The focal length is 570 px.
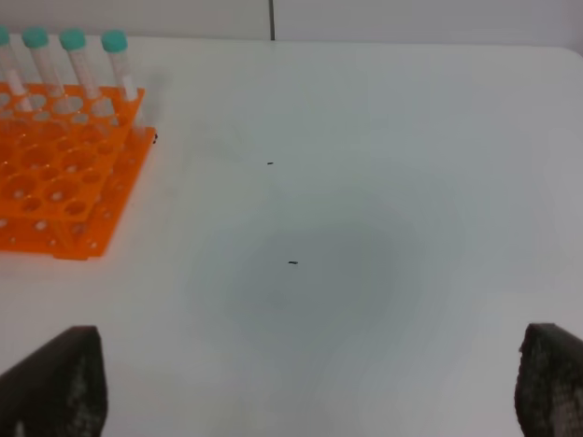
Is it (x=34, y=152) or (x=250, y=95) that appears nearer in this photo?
(x=34, y=152)

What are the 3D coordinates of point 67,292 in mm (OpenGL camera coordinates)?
(-174, -58, -448)

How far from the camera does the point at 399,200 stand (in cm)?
51.5

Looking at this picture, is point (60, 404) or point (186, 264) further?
point (186, 264)

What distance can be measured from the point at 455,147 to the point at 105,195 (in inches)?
13.14

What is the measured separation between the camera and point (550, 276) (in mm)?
462

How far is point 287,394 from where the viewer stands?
1.293 ft

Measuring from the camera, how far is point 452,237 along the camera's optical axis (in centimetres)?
48.7

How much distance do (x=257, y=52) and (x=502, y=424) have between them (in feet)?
1.555

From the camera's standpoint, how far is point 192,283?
454mm

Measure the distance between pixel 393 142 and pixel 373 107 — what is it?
0.185ft

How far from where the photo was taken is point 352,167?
21.38 inches

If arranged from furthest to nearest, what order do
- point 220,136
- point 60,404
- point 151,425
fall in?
point 220,136, point 151,425, point 60,404

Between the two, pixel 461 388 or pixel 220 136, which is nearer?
pixel 461 388

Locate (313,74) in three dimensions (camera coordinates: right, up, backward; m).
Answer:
(0.025, 0.163, -0.642)

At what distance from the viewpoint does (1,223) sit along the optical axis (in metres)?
0.480

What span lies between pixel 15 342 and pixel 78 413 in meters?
0.356

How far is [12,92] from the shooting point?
500 mm

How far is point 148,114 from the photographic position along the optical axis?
59.2 cm

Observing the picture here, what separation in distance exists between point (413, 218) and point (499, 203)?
0.082 meters

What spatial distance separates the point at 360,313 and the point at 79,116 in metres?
0.290

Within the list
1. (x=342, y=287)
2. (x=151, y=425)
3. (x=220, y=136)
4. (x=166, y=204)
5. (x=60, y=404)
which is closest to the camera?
(x=60, y=404)

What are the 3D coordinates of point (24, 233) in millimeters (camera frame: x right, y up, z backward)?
(-220, -13, -475)
